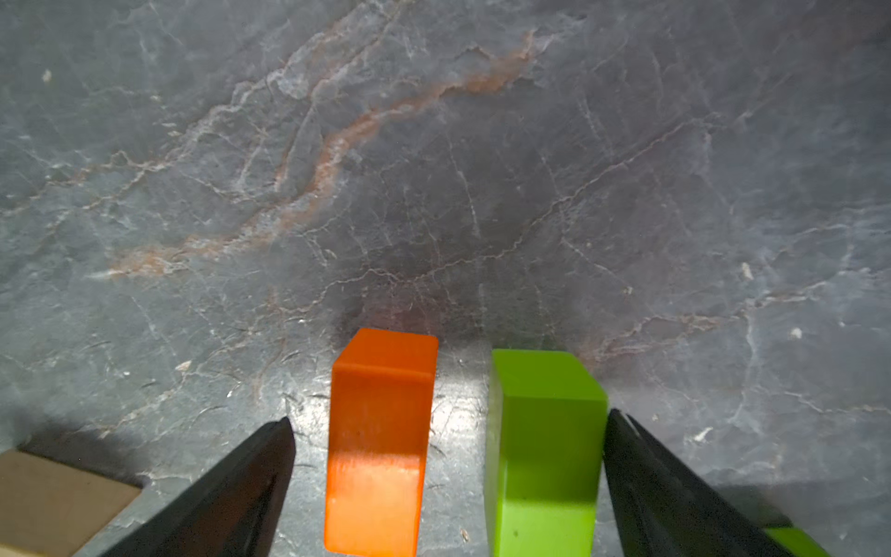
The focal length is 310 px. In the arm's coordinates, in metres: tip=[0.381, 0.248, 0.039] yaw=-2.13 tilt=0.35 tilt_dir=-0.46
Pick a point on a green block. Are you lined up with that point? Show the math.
Green block: at (545, 434)
Going straight down, the gripper lands at: (454, 401)
Offset right in the picture ≈ 0.024 m
Offset up in the picture ≈ 0.010 m (measured parallel to the ground, though from here the point appears below the landing spot)
Picture right, in the arm's axes = (cos(yaw), sin(yaw)) = (cos(-2.13), sin(-2.13)) = (-0.531, -0.848)
Picture up, in the arm's axes = (-sin(yaw), cos(yaw)) = (0.848, -0.531)
Move = offset right × picture right + offset up × picture up = 0.024 × (-0.531, -0.848) + 0.010 × (0.848, -0.531) = (-0.004, -0.026) m
Goal = tip + move = (0.381, 0.248) + (-0.004, -0.026) = (0.377, 0.222) m
Length of the move = √((-0.004)² + (-0.026)²) = 0.026 m
Lined up (within 0.02 m)? 0.026 ≥ 0.02, so no
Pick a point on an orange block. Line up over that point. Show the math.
Orange block: at (380, 425)
Going straight down, the gripper lands at: (454, 401)
Offset right in the picture ≈ -0.022 m
Offset up in the picture ≈ 0.010 m (measured parallel to the ground, though from here the point appears below the landing spot)
Picture right, in the arm's axes = (cos(yaw), sin(yaw)) = (cos(-2.13), sin(-2.13)) = (-0.531, -0.848)
Picture up, in the arm's axes = (-sin(yaw), cos(yaw)) = (0.848, -0.531)
Move = offset right × picture right + offset up × picture up = -0.022 × (-0.531, -0.848) + 0.010 × (0.848, -0.531) = (0.020, 0.013) m
Goal = tip + move = (0.381, 0.248) + (0.020, 0.013) = (0.401, 0.261) m
Length of the move = √(0.020² + 0.013²) = 0.024 m
Lined up before moving (within 0.02 m)? 0.024 ≥ 0.02, so no
